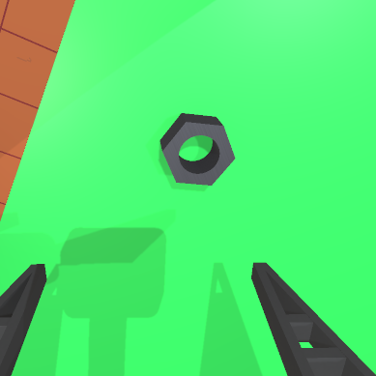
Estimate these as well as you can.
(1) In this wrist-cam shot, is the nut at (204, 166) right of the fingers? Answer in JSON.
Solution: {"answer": true}
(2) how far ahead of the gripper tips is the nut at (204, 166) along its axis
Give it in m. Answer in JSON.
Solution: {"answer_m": 0.044}
